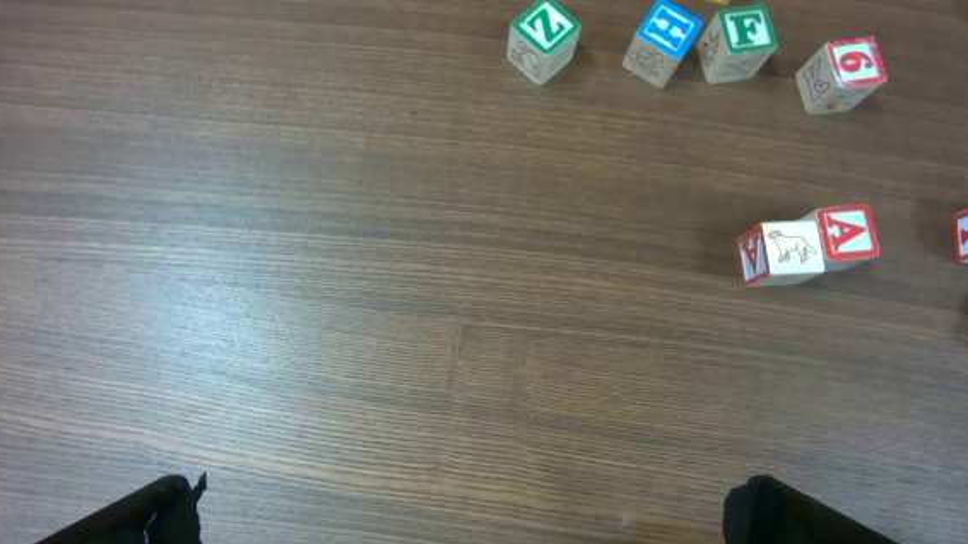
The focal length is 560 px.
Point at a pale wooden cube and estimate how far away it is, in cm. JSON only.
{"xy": [842, 74], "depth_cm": 31.0}
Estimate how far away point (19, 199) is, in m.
0.328
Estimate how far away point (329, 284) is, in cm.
31.7
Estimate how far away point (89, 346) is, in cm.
31.0
